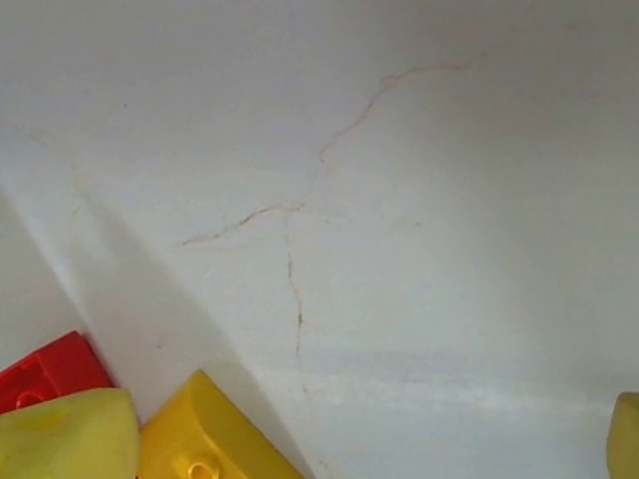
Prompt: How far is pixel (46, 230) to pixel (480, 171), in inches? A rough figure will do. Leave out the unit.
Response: 6

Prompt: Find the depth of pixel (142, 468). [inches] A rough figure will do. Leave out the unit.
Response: 8

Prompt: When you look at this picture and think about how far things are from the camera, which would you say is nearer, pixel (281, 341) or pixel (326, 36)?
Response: pixel (326, 36)

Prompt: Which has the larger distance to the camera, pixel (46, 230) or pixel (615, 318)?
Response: pixel (46, 230)

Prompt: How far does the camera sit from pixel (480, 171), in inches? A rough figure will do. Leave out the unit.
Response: 7

